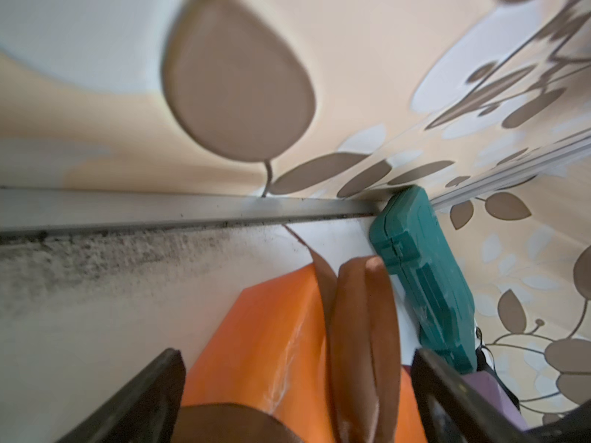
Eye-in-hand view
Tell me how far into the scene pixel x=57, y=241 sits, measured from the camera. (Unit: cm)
12.3cm or so.
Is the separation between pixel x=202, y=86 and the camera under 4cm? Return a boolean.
False
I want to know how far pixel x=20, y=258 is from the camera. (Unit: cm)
11.2cm, roughly.
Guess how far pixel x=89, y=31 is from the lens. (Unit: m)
Roughly 0.077m.
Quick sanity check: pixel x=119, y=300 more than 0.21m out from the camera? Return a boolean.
False
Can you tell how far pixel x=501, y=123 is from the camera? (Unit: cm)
Roughly 27.8cm.
